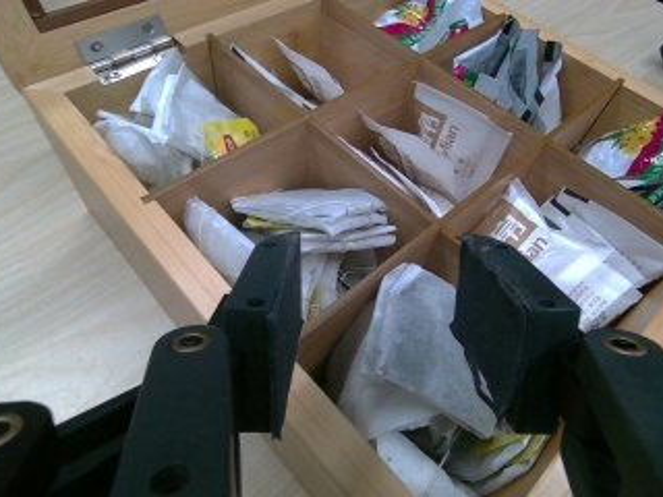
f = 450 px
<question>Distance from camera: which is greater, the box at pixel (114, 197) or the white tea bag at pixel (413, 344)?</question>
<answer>Probably the box.</answer>
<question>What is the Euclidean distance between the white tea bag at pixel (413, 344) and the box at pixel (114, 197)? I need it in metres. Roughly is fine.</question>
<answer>Looks like 0.11 metres.</answer>
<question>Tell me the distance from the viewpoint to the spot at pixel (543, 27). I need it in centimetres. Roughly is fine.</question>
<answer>I'd say 23 centimetres.</answer>
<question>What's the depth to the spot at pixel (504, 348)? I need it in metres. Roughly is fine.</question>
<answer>It's roughly 0.08 metres from the lens.</answer>
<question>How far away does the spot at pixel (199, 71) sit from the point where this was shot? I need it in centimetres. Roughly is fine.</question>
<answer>The depth is 21 centimetres.</answer>
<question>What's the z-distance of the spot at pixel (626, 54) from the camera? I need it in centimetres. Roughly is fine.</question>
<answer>Looks like 36 centimetres.</answer>
